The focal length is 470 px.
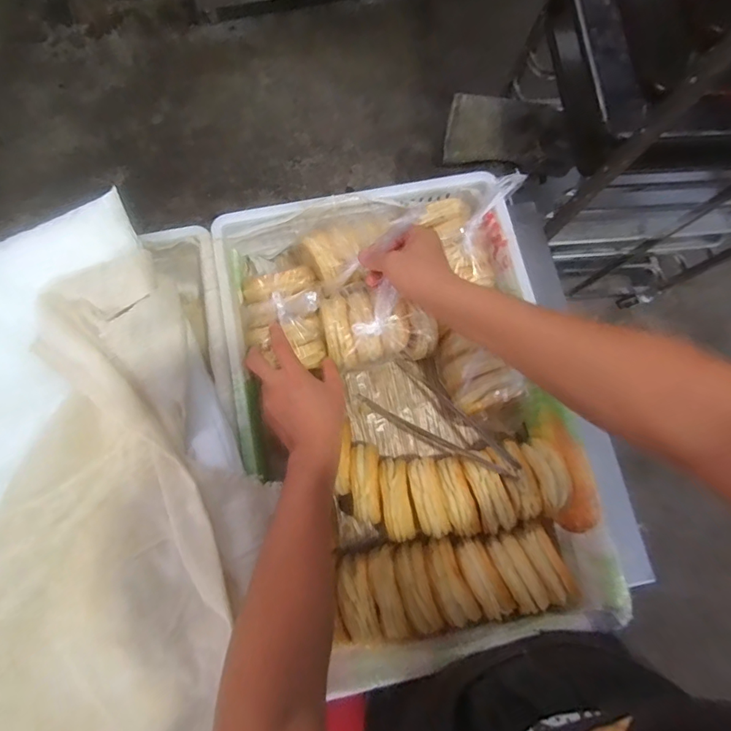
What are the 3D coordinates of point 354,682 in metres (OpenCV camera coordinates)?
(-0.015, 0.345, 0.540)

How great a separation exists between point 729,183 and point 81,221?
1.275m

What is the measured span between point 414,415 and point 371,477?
0.458 feet

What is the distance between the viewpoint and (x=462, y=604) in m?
0.592

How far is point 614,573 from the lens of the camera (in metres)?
0.587

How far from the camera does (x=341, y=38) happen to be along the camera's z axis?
1.699 m

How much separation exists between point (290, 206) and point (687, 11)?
591 millimetres

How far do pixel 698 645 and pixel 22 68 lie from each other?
9.798 ft

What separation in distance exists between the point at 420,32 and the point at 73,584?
2.063 metres

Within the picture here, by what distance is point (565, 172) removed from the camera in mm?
1157

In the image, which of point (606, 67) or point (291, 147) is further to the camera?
point (291, 147)

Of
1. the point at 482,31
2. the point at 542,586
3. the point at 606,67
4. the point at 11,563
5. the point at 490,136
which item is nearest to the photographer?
the point at 11,563

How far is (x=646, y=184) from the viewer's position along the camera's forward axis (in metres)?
1.121

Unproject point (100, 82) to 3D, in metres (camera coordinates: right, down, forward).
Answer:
(-1.024, -1.093, 1.673)

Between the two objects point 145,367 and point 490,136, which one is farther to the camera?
point 490,136

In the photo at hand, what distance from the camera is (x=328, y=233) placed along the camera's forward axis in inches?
25.22

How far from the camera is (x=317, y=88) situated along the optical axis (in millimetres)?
1718

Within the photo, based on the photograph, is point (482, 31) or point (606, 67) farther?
point (482, 31)

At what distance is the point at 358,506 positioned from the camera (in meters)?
0.601

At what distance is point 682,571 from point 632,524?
0.995 m

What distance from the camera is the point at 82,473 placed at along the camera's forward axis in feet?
1.770

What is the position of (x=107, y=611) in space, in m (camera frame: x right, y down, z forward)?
(-0.278, 0.263, 0.505)

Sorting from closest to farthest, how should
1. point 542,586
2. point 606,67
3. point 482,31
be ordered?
point 542,586 < point 606,67 < point 482,31
